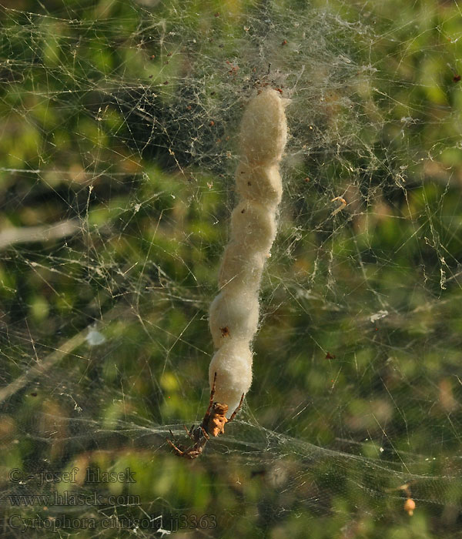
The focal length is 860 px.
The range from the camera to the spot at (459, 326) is 24.9 centimetres.
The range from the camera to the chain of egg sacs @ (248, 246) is 19.5 centimetres.
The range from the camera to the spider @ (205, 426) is 19.6 centimetres.
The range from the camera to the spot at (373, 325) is 25.0 centimetres.
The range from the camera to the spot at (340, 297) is 24.6 centimetres.
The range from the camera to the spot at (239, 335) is 19.7 centimetres.
